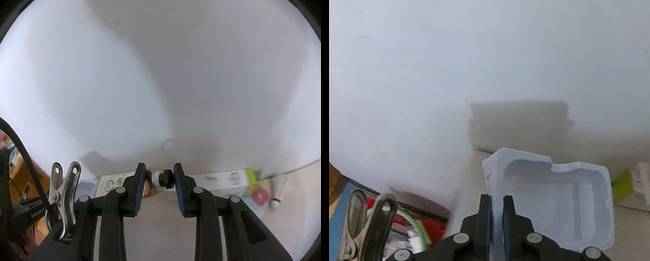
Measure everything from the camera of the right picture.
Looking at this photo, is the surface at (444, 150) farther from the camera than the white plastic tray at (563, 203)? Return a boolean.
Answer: True
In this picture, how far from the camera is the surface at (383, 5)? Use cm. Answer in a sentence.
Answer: The surface at (383, 5) appears at a camera distance of 14.3 centimeters.
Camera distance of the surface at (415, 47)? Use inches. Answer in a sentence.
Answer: From the viewpoint of this photo, the surface at (415, 47) is 7.2 inches away.
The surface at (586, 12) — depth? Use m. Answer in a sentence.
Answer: From where the picture was taken, the surface at (586, 12) is about 0.117 meters away.
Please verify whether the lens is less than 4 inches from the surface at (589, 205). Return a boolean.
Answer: False
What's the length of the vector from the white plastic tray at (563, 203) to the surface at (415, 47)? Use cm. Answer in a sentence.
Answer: The direct distance between the white plastic tray at (563, 203) and the surface at (415, 47) works out to 21.4 centimeters.
